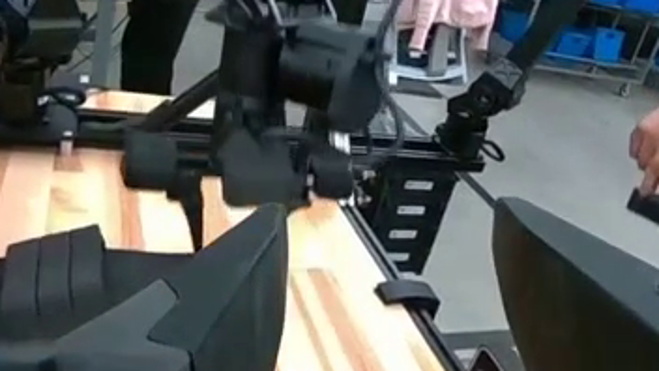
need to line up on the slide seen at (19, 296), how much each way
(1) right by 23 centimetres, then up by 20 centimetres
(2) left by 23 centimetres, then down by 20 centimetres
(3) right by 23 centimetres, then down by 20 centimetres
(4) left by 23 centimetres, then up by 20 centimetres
(2)
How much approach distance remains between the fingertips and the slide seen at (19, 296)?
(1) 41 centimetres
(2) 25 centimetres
(2)
